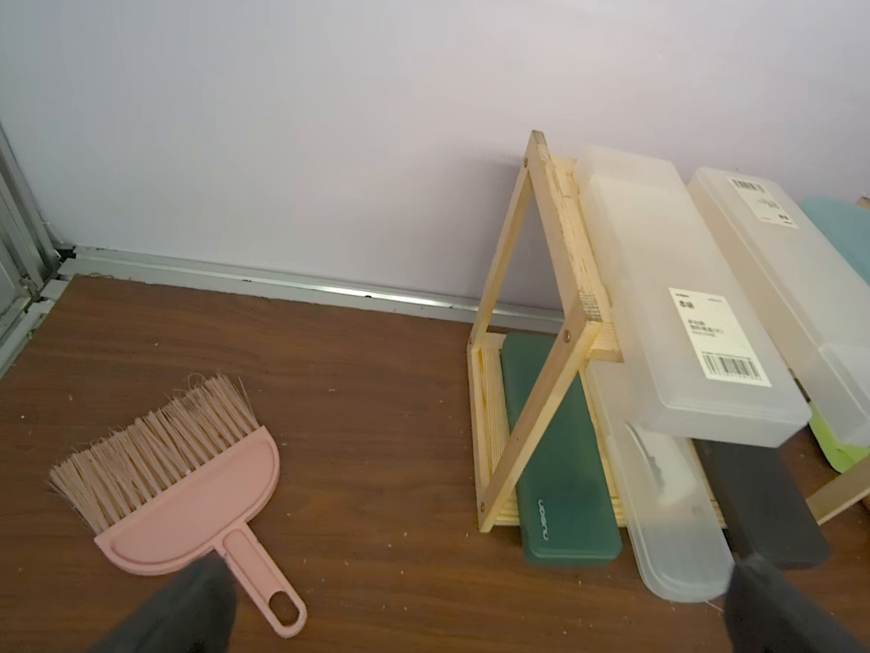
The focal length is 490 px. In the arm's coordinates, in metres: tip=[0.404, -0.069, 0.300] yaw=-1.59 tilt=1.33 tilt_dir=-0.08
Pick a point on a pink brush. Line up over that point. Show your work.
Pink brush: at (192, 501)
Going straight down, the gripper lands: below the image
Error right in the image ~ -0.144 m
Error up in the image ~ 0.132 m
Image right, in the arm's axes = (cos(yaw), sin(yaw)) = (cos(-1.59), sin(-1.59)) = (-0.019, -1.000)
Image up, in the arm's axes = (-sin(yaw), cos(yaw)) = (1.000, -0.019)
Move = error right * image right + error up * image up = -0.144 * (-0.019, -1.000) + 0.132 * (1.000, -0.019) = (0.135, 0.141) m
New position = tip + move = (0.404, -0.069) + (0.135, 0.141) = (0.539, 0.072) m
Distance to move = sqrt(0.135**2 + 0.141**2) = 0.195 m
Already lined up (within 0.02 m)? 0.195 >= 0.02, so no
